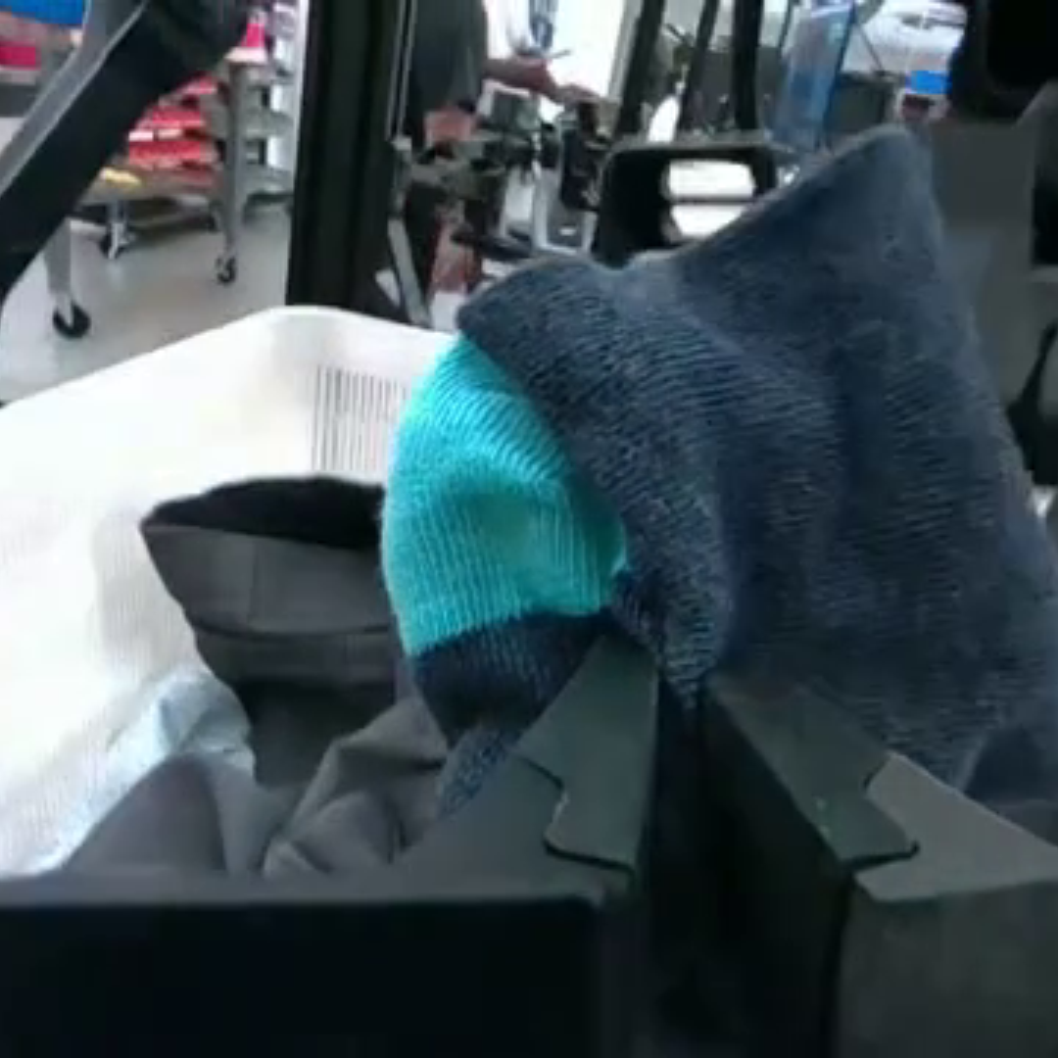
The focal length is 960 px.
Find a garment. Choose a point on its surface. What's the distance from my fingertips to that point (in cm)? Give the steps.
Where the fingertips would meet: at (672, 694), depth: about 10.9 cm
Garment: at (709, 471), depth: about 9.9 cm
Ahead = object depth - fingertip depth = 9.9 - 10.9 = -1.0 cm
Right of the fingertips: about 0.3 cm
Down from the fingertips: about -2.5 cm
Distance = sqrt(ahead^2 + right^2 + down^2) = sqrt((-1.0)^2 + 0.3^2 + (-2.5)^2) = 2.7 cm
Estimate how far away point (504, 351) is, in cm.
10.1
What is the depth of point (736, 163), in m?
0.189
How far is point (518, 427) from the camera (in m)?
0.101
